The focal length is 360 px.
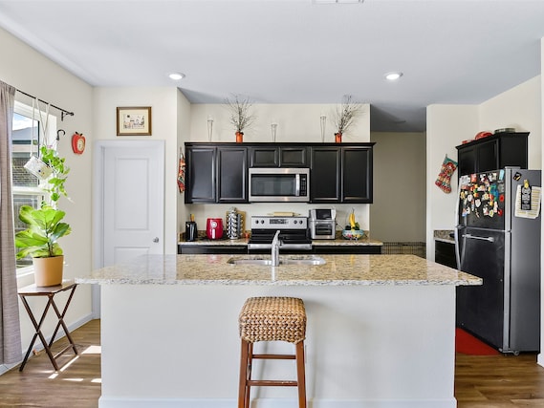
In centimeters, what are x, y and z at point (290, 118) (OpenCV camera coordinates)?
(23, -107, 449)

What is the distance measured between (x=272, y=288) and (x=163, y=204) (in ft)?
7.16

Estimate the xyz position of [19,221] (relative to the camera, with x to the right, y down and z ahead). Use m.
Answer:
(-2.03, 0.14, 2.90)

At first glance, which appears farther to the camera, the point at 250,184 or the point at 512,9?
the point at 250,184

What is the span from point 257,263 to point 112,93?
261 cm

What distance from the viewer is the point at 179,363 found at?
7.05ft

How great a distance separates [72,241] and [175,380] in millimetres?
2055

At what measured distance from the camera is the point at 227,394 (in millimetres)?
2139

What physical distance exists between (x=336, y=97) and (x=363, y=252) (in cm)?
181

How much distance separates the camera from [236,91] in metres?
3.95

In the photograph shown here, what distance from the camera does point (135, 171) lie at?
3.97 metres

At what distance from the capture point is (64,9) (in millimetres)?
2333

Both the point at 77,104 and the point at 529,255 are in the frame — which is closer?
the point at 529,255

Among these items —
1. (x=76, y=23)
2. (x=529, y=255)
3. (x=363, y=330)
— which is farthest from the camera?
(x=529, y=255)

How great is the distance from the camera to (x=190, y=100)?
4.36m

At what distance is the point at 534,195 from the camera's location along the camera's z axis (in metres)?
2.90

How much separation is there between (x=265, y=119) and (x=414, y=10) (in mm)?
2410

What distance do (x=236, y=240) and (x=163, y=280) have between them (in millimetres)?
2225

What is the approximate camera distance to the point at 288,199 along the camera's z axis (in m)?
4.24

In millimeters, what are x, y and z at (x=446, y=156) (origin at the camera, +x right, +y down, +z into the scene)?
(2173, -597, 4462)

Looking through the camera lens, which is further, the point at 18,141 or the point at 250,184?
the point at 250,184

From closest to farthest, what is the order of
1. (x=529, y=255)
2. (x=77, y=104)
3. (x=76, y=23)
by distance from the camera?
1. (x=76, y=23)
2. (x=529, y=255)
3. (x=77, y=104)

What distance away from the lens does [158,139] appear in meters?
3.92
